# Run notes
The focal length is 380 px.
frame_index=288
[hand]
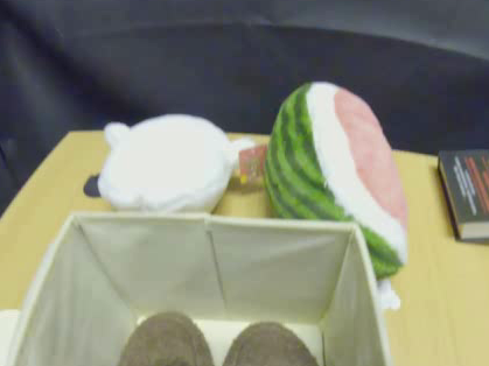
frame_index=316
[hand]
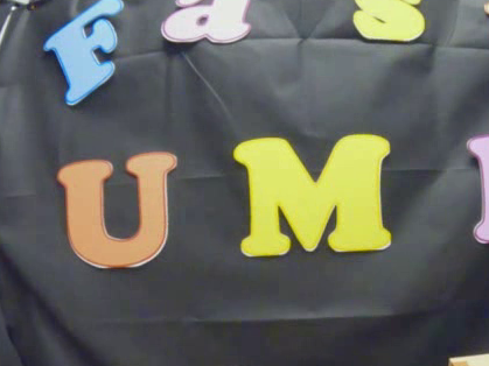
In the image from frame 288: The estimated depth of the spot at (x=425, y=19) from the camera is 20.8 in.
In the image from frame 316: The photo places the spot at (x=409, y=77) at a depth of 32.8 in.
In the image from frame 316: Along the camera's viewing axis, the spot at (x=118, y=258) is 35.3 in out.
